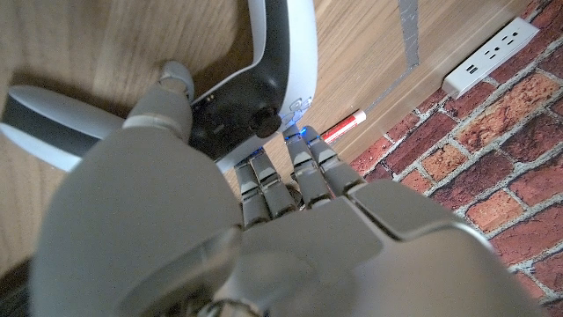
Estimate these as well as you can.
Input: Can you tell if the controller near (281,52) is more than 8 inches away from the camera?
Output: No
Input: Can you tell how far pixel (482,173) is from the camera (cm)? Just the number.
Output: 45.5
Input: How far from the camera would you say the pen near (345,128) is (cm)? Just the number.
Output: 32.0
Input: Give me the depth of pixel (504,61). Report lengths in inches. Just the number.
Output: 16.5
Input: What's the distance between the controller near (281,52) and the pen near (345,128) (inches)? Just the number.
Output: 9.6
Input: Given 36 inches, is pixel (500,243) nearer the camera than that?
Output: Yes
